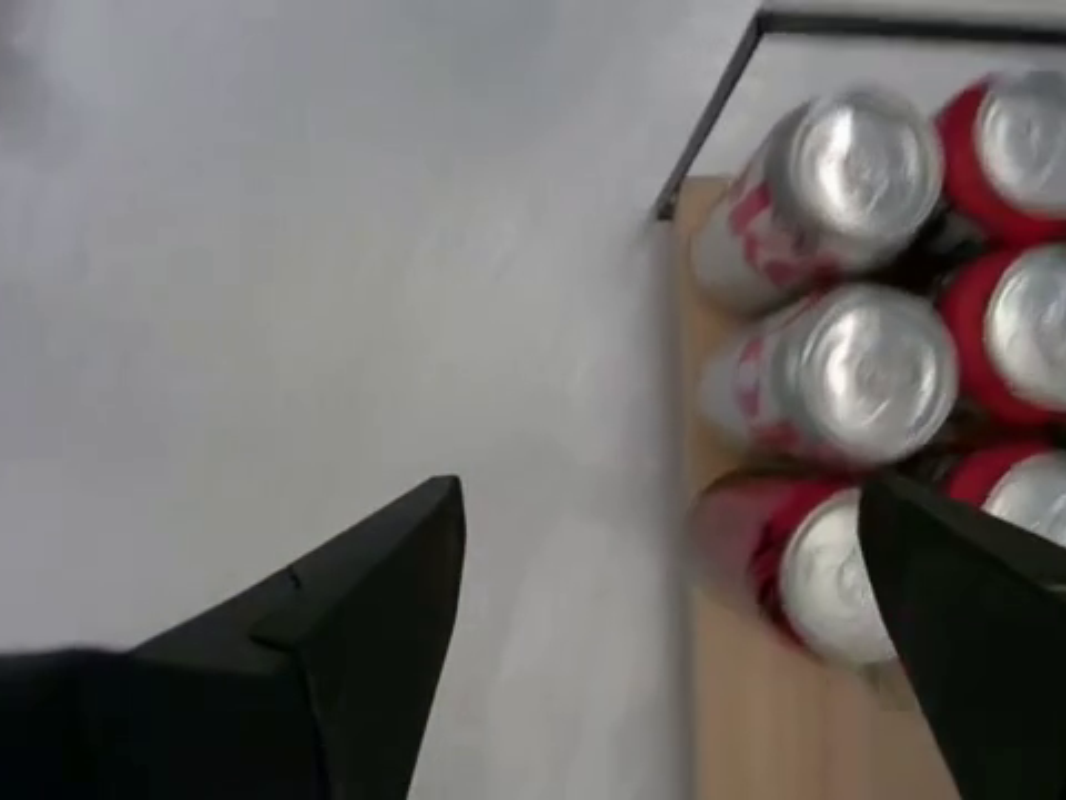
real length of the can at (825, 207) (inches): 4.6
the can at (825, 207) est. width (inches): 2.4
